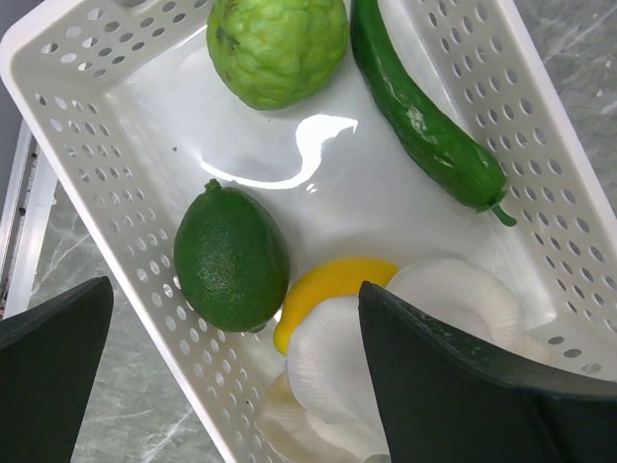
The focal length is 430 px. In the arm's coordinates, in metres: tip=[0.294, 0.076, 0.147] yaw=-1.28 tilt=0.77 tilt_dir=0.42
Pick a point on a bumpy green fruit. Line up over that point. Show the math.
Bumpy green fruit: at (278, 40)
Where the gripper would land: (259, 256)
Error right in the image ≈ 0.009 m
Error up in the image ≈ 0.103 m
Image right, in the arm's axes = (cos(yaw), sin(yaw)) = (cos(-1.28), sin(-1.28)) = (0.287, -0.958)
Image up, in the arm's axes = (-sin(yaw), cos(yaw)) = (0.958, 0.287)
Move = error right × image right + error up × image up = 0.009 × (0.287, -0.958) + 0.103 × (0.958, 0.287) = (0.101, 0.021) m
Goal = tip + move = (0.294, 0.076) + (0.101, 0.021) = (0.395, 0.097) m
Length of the move = √(0.101² + 0.021²) = 0.103 m
Lined up before moving (within 0.02 m)? 0.103 ≥ 0.02, so no
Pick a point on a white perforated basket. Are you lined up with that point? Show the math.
White perforated basket: at (143, 129)
Where the gripper would land: (259, 256)
Error right in the image ≈ -0.084 m
Error up in the image ≈ 0.073 m
Image right, in the arm's axes = (cos(yaw), sin(yaw)) = (cos(-1.28), sin(-1.28)) = (0.287, -0.958)
Image up, in the arm's axes = (-sin(yaw), cos(yaw)) = (0.958, 0.287)
Move = error right × image right + error up × image up = -0.084 × (0.287, -0.958) + 0.073 × (0.958, 0.287) = (0.046, 0.101) m
Goal = tip + move = (0.294, 0.076) + (0.046, 0.101) = (0.340, 0.177) m
Length of the move = √(0.046² + 0.101²) = 0.111 m
Lined up (within 0.02 m)? 0.111 ≥ 0.02, so no
